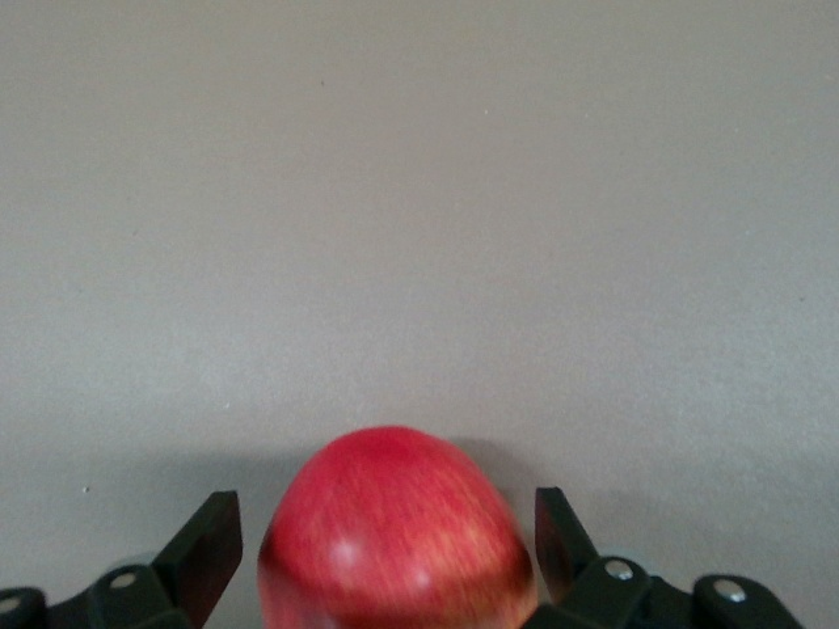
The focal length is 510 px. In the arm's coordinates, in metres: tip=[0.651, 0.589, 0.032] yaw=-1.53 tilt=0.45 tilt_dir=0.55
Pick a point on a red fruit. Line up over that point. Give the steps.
Red fruit: pixel (391, 533)
Going straight down, the gripper lands at: (389, 501)
Gap right in the image: about 0.014 m
Gap up in the image: about -0.004 m
Image right, in the arm's axes = (cos(yaw), sin(yaw)) = (cos(-1.53), sin(-1.53)) = (0.041, -0.999)
Image up, in the arm's axes = (-sin(yaw), cos(yaw)) = (0.999, 0.041)
Move = gap right * image right + gap up * image up = 0.014 * (0.041, -0.999) + (-0.004) * (0.999, 0.041) = (-0.003, -0.014) m
New position = tip + move = (0.651, 0.589) + (-0.003, -0.014) = (0.648, 0.575) m
Distance to move = sqrt((-0.003)^2 + (-0.014)^2) = 0.014 m
Lined up already (within 0.02 m)? 0.014 < 0.02, so yes
